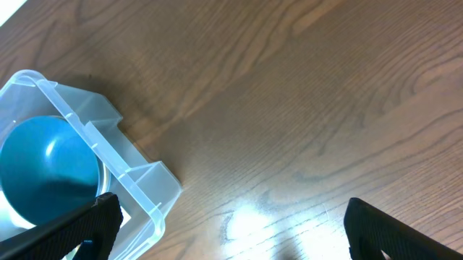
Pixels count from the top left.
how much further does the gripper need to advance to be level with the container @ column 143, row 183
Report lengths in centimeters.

Approx. 18.3cm.

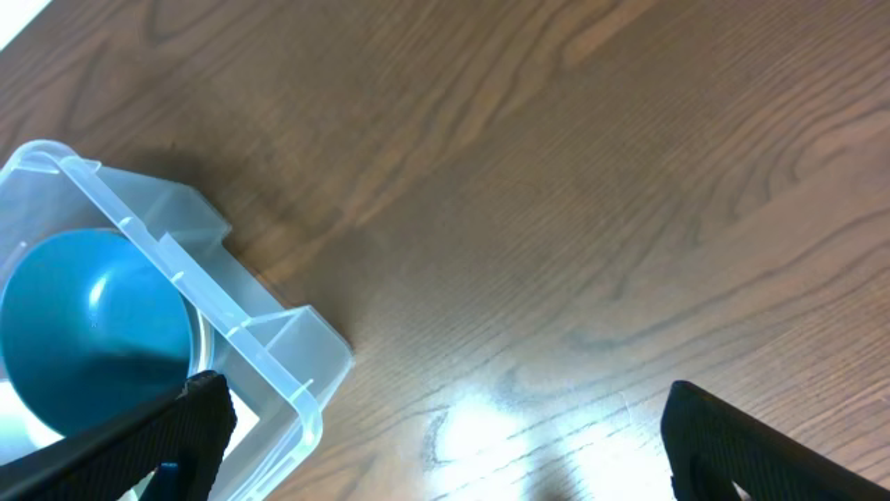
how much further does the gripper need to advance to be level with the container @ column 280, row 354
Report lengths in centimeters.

Approx. 18.6cm.

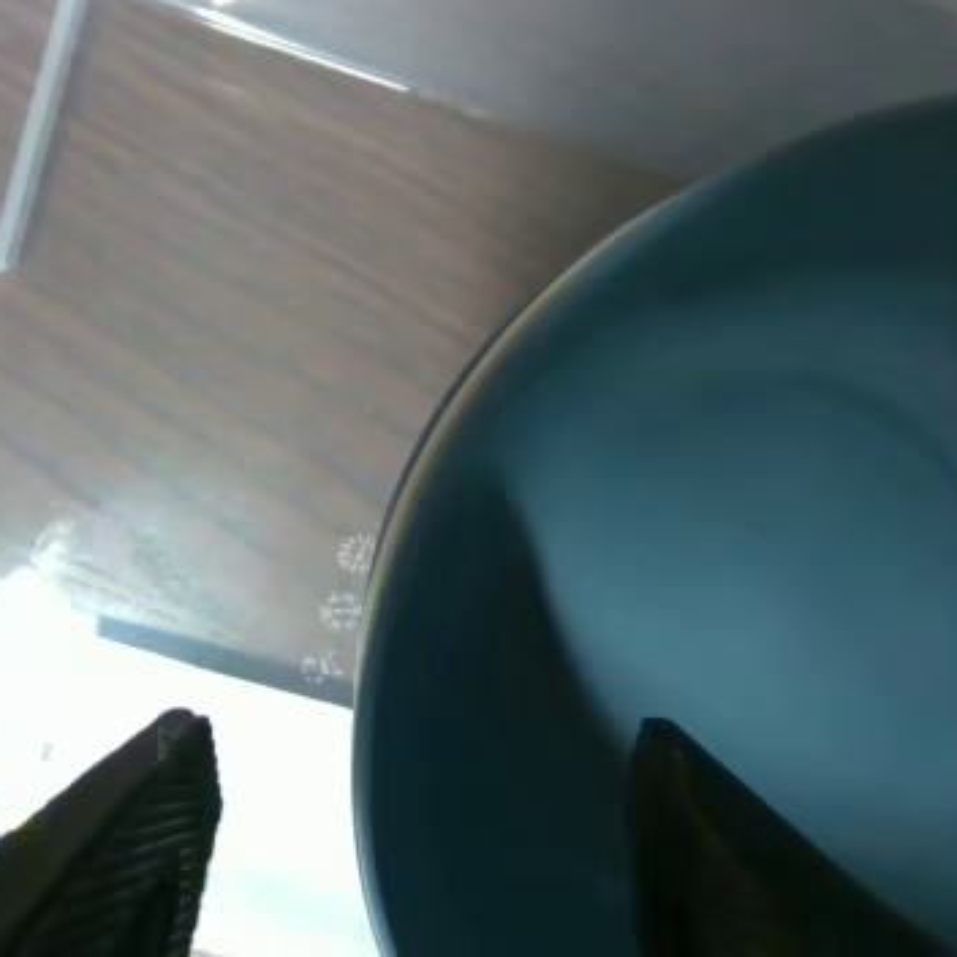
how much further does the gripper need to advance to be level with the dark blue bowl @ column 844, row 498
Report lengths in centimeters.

Approx. 11.0cm.

